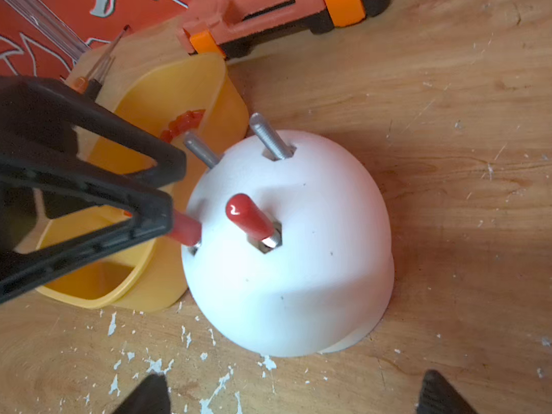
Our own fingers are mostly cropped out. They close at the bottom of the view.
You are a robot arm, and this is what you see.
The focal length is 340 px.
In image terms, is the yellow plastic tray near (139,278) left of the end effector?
Yes.

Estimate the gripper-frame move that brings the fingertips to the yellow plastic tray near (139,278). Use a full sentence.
It's 116 mm to the left, 76 mm down and 137 mm forward.

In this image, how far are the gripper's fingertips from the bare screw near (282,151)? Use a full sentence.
From the fingertips, the distance to the bare screw near (282,151) comes to 96 mm.

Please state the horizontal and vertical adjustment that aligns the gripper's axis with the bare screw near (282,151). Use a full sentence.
Move the gripper 7 mm to the left and 34 mm up.

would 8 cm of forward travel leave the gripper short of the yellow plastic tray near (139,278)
Yes.

